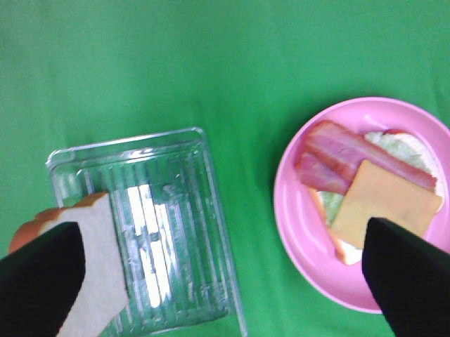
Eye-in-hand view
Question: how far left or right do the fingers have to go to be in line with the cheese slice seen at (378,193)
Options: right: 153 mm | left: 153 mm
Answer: right: 153 mm

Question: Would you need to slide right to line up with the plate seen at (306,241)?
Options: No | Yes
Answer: Yes

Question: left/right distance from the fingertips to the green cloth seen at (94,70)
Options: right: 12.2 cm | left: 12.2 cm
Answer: left: 12.2 cm

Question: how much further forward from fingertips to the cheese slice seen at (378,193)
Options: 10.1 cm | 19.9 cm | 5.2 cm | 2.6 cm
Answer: 19.9 cm

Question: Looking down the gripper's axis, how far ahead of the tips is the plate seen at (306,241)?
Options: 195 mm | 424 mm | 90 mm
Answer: 195 mm

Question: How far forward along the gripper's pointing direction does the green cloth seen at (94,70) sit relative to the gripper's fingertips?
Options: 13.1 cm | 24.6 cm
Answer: 24.6 cm

